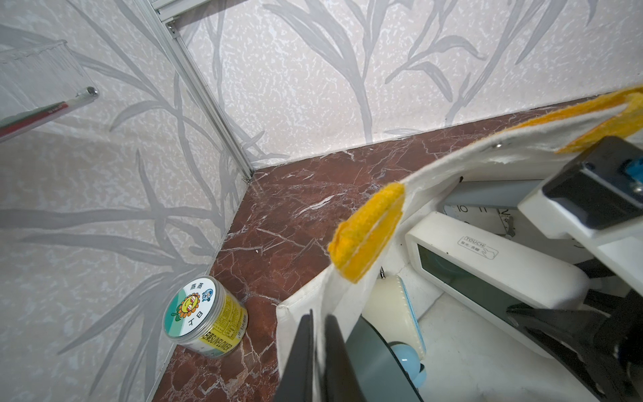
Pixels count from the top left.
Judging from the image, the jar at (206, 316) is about 11.2 centimeters long.
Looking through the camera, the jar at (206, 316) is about 28.9 centimeters away.
